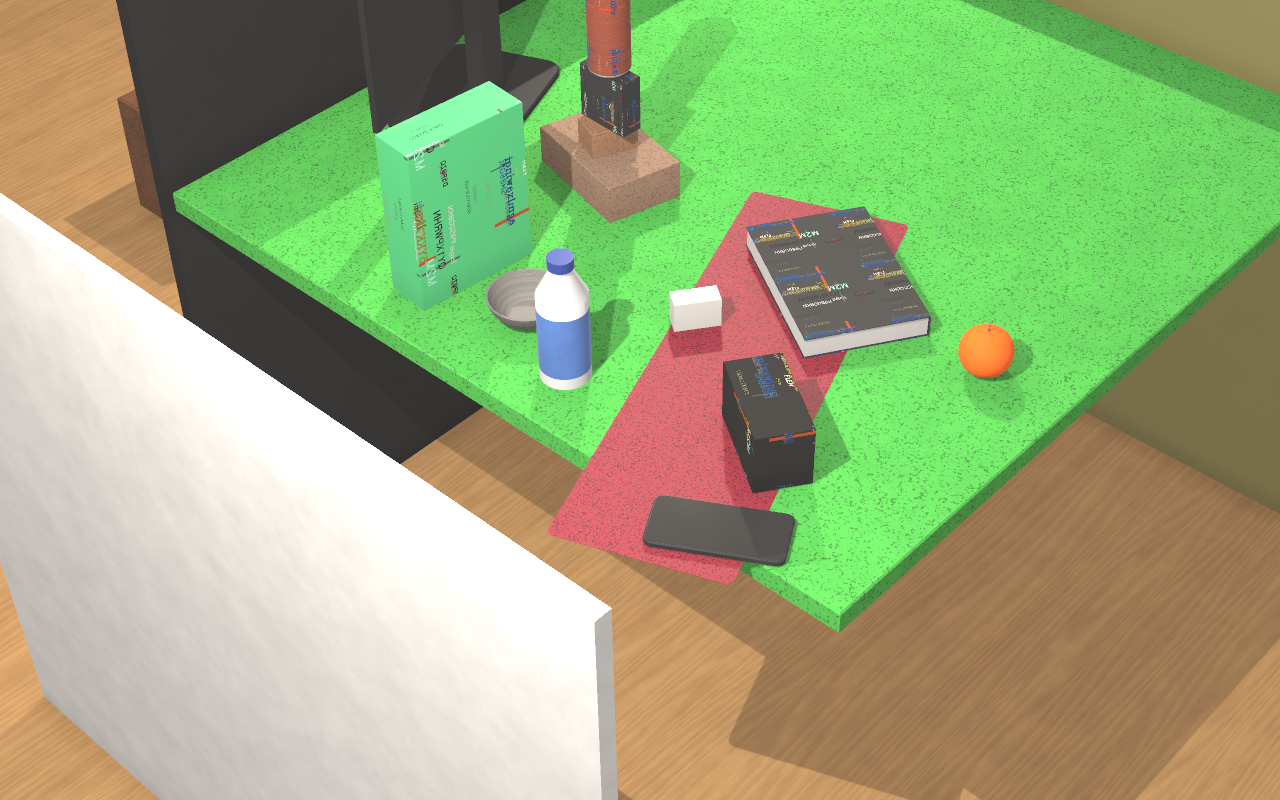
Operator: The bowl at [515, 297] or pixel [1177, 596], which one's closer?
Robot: bowl at [515, 297]
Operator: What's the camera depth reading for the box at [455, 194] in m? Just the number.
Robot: 2.27
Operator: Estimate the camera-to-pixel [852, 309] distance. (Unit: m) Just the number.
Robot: 2.28
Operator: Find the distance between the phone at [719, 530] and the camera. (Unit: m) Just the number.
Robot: 2.04
